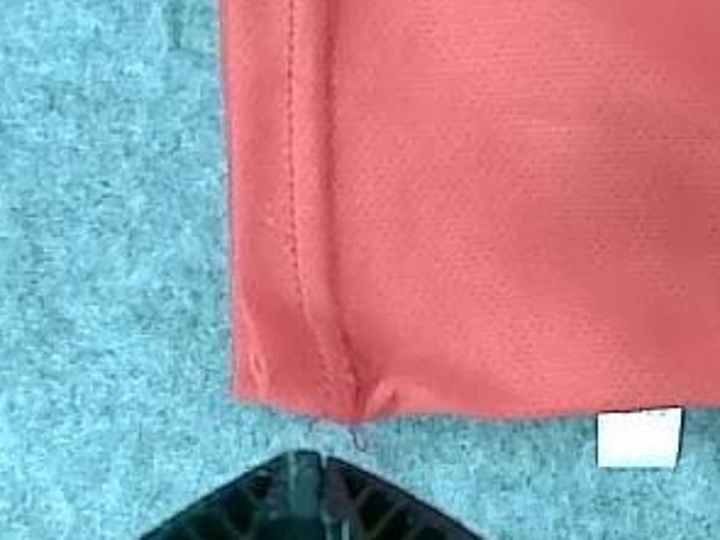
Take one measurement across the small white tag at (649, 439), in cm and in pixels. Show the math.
Real span: about 1.5 cm
Edge pixels: (596, 439), (679, 439)
Span in pixels = 679 - 596 = 83 px
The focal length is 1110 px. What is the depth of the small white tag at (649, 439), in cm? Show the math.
Depth = focal length * real span / span in pixels = 1110 * 1.5 / 83 = 20.1 cm
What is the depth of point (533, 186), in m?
0.20
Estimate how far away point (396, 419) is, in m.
0.21
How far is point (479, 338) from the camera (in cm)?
19.7
